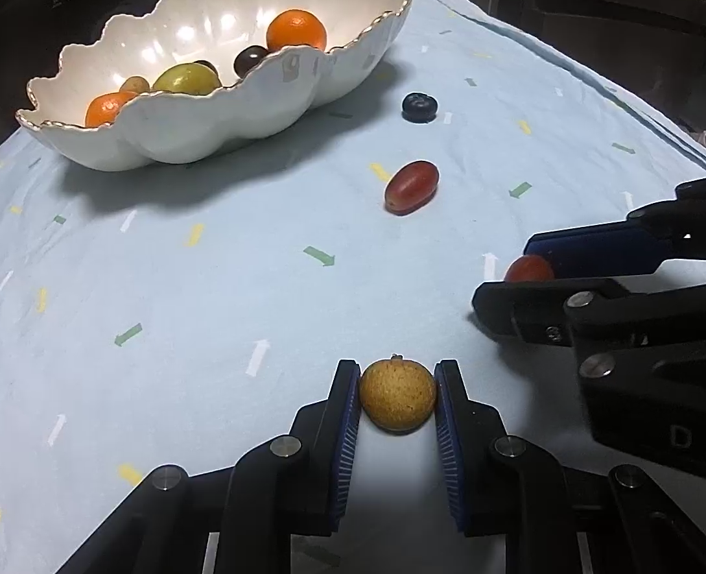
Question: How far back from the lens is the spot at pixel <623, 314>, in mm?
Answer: 70 mm from the camera.

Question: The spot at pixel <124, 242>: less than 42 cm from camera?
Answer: Yes

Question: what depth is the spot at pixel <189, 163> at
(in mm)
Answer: Approximately 214 mm.

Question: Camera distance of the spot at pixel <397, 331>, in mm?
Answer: The spot at pixel <397, 331> sits about 141 mm away.

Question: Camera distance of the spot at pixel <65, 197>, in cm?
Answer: I'd estimate 21.2 cm.

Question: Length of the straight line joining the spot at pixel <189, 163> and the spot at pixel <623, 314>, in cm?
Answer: Roughly 22.6 cm.

